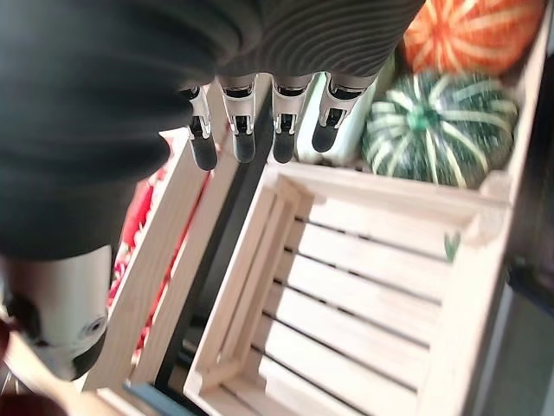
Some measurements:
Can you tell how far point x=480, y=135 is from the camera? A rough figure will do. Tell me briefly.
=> Point x=480, y=135 sits about 15 inches away.
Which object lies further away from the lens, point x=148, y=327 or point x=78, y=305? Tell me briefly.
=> The more distant is point x=148, y=327.
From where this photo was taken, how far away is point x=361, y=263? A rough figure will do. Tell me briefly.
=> I'd say 21 inches.
